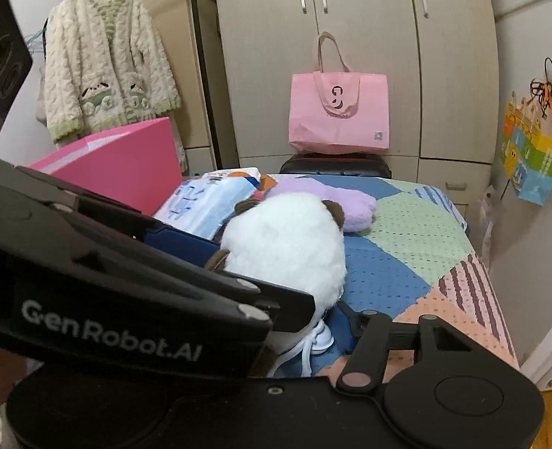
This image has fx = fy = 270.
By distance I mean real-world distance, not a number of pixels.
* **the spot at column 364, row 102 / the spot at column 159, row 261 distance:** 869 mm.
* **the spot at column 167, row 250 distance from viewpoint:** 143 mm.
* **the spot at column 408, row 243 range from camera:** 223 mm.
